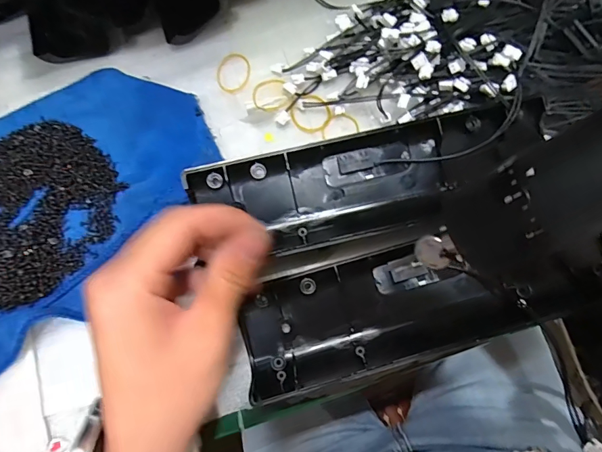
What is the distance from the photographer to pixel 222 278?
18.8 centimetres

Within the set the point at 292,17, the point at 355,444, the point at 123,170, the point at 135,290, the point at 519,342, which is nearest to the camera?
the point at 135,290

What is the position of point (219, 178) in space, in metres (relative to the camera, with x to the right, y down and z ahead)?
(-0.055, -0.032, 0.278)

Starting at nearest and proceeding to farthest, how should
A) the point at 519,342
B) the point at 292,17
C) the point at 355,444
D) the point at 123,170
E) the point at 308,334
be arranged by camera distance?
the point at 308,334
the point at 123,170
the point at 292,17
the point at 355,444
the point at 519,342

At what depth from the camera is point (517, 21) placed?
0.932 ft

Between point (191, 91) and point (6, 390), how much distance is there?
237mm

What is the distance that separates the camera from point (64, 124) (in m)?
0.313

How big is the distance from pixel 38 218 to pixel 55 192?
0.022 m

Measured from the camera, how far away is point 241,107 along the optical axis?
31.6 cm

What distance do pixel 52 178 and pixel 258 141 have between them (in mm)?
149

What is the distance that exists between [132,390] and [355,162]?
0.624 feet

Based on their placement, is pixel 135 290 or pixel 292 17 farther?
pixel 292 17

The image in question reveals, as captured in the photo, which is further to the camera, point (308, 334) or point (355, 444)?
point (355, 444)

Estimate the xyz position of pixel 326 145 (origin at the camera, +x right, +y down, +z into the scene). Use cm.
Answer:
(1.8, -5.8, 29.6)

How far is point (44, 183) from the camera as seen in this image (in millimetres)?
298

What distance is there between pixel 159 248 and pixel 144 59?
0.701 ft

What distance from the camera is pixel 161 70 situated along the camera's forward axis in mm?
319

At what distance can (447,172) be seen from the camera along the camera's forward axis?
0.932ft

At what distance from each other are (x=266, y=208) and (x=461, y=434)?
1.042ft

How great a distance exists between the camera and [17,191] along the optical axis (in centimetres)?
30.0

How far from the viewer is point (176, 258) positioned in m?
0.180

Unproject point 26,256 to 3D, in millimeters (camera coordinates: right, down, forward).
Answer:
(-186, 20, 282)

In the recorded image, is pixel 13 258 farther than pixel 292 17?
No
